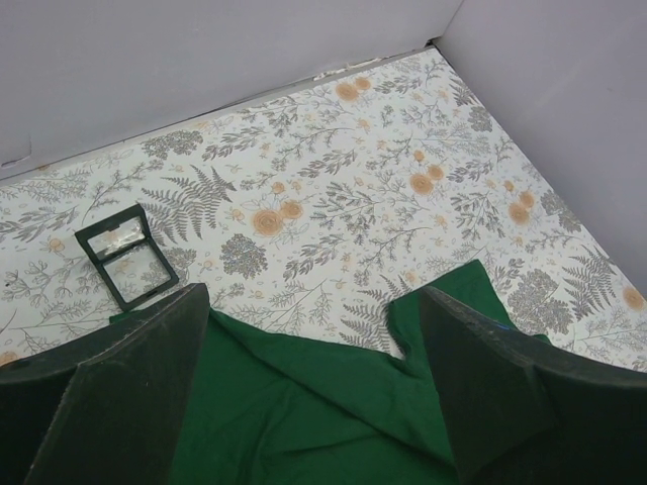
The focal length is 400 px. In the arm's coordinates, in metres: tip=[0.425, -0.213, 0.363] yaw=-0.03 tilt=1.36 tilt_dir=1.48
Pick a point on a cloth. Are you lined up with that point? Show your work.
Cloth: pixel (286, 409)
Going straight down, the gripper lands at: (231, 393)
Gap right in the picture ≈ 0.062 m
Gap up in the picture ≈ -0.014 m
Picture right, in the arm's axes = (cos(yaw), sin(yaw)) = (cos(-0.03), sin(-0.03)) = (1.000, -0.030)
Picture up, in the arm's axes = (-sin(yaw), cos(yaw)) = (0.030, 1.000)
Move = gap right × picture right + gap up × picture up = 0.062 × (1.000, -0.030) + (-0.014) × (0.030, 1.000) = (0.062, -0.016) m
New position = tip + move = (0.425, -0.213) + (0.062, -0.016) = (0.487, -0.229) m
Distance to move = √(0.062² + (-0.016)²) = 0.064 m
Lined up (within 0.02 m)? 0.064 ≥ 0.02, so no
